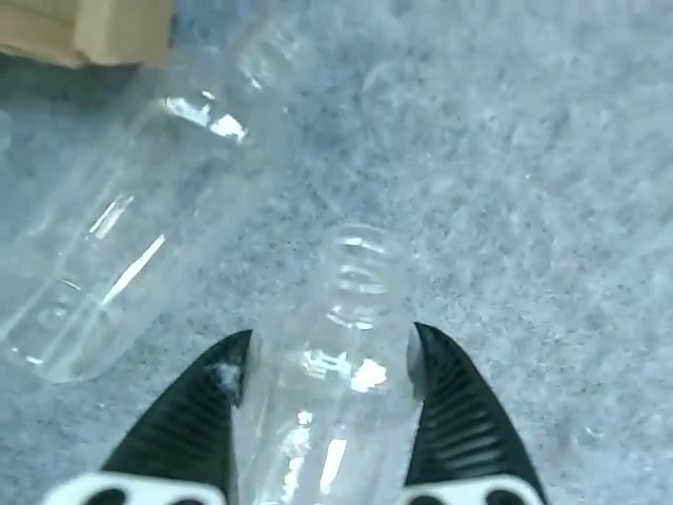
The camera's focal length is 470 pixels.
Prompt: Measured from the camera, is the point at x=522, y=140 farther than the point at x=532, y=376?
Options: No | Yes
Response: No

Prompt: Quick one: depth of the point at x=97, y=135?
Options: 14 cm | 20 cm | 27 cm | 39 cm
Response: 14 cm

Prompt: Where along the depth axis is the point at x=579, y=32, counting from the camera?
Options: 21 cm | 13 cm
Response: 13 cm

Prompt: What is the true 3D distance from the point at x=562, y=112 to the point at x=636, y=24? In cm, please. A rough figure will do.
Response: 3 cm

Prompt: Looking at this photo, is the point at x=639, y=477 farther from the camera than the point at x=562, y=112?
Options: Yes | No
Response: Yes

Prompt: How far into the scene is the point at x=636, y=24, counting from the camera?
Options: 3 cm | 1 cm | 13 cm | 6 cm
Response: 13 cm

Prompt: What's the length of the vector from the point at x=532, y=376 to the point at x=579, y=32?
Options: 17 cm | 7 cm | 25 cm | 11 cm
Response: 11 cm

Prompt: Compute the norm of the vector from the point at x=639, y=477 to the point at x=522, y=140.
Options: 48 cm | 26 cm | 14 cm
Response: 14 cm

